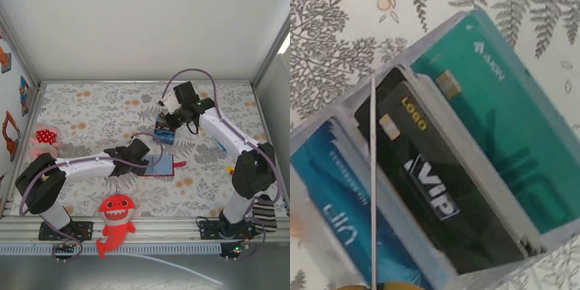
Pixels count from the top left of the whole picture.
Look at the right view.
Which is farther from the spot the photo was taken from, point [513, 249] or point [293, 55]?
point [293, 55]
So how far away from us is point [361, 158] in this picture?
20.6 centimeters
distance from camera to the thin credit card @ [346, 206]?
21.6 centimeters
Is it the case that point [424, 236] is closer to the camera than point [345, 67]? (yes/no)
yes
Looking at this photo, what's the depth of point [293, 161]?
21.3 centimeters
